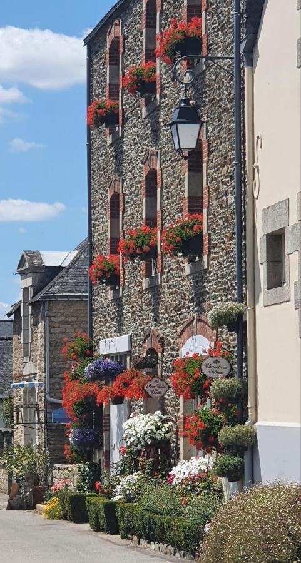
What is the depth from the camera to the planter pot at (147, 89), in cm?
1875.0
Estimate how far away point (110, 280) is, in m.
20.594
